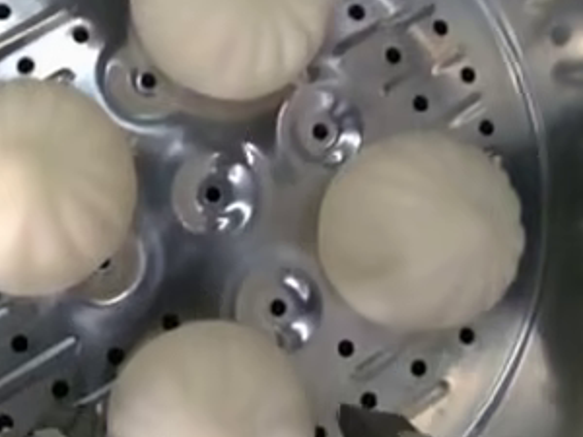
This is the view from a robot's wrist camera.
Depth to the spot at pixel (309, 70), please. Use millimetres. approx. 273 mm
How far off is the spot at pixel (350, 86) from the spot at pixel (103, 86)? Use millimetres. approx. 100 mm
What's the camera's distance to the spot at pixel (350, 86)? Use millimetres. approx. 276 mm
